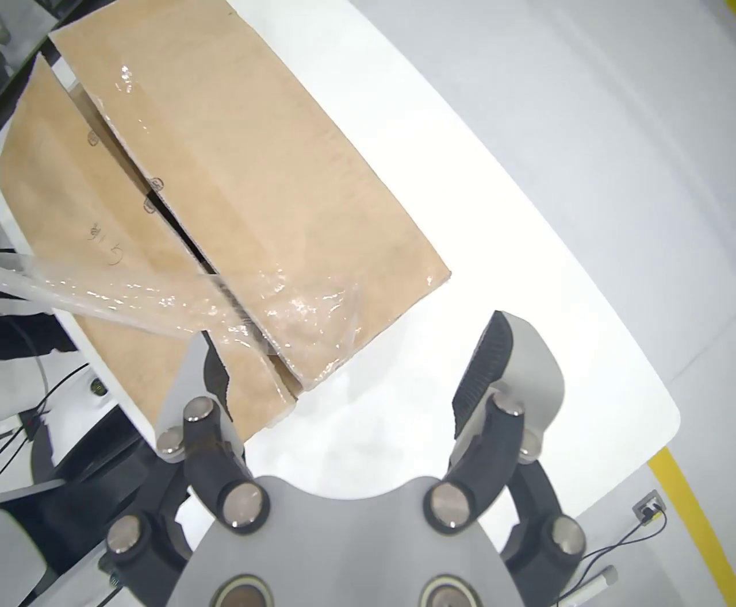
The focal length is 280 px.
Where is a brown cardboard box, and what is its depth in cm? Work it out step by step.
Pixel: (272, 192)
Edge pixels: (174, 216), (318, 105)
Span in pixels = sqrt((318 - 174)^2 + (216 - 105)^2) = 182 px
Real span: about 12.0 cm
Depth = focal length * real span / span in pixels = 280 * 12.0 / 182 = 18.5 cm
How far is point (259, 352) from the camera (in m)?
0.172
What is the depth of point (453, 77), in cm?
94.3
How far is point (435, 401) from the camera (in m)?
0.342
